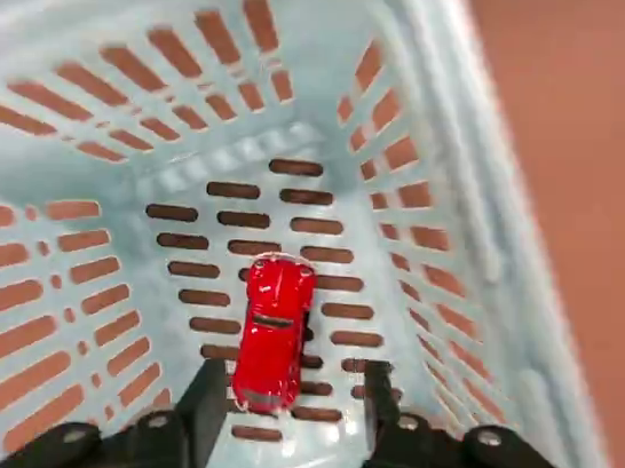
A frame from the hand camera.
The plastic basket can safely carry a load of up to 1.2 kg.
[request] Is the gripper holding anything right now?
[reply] No, it doesn't appear to be holding anything.
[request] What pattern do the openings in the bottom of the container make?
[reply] They are rounded, elongated slots arranged in staggered rows.
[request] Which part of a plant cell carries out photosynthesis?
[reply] The chloroplast
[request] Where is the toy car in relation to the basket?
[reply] The toy car is inside the basket, resting on its bottom.
[request] Report fingertip-to-glossy red toy car at (276, 333) range. (in cm)
[reply] Approx. 12.4 centimetres.
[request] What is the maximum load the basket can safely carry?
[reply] 1.2 kg
